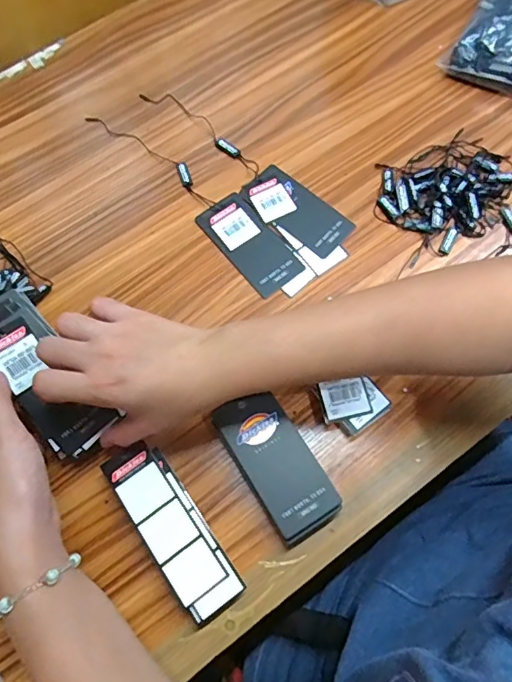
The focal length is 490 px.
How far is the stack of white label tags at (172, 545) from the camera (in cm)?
36.6
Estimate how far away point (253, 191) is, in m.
0.487
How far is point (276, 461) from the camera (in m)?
0.365
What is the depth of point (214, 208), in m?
0.480
